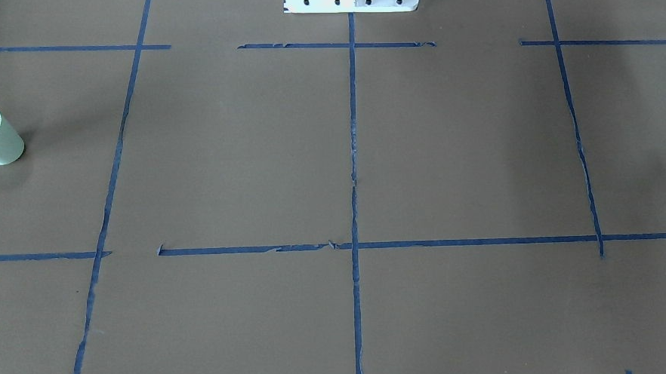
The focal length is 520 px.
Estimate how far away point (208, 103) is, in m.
0.929
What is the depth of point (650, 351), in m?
0.783
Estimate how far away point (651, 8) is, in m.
1.069
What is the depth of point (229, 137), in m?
0.901
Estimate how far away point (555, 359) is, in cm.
77.5
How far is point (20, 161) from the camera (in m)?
0.865
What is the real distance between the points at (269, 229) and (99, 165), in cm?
31.2
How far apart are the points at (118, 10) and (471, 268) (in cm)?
82.3
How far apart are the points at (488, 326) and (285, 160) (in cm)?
42.7
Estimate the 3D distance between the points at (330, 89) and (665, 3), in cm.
71.6
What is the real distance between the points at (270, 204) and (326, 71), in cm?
27.9
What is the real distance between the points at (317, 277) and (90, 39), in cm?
62.9
